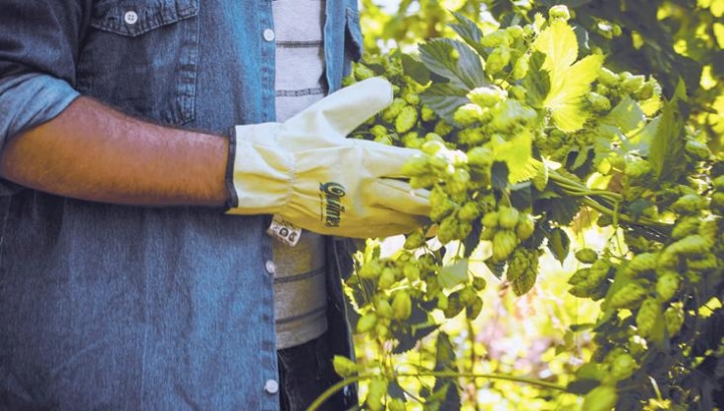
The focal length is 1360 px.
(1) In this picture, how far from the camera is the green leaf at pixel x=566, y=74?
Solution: The depth is 144 cm.
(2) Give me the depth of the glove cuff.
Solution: Approximately 155 cm.
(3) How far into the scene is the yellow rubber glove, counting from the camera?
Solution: It's roughly 157 cm from the lens.
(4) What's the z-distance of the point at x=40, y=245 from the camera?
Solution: It's roughly 157 cm from the lens.
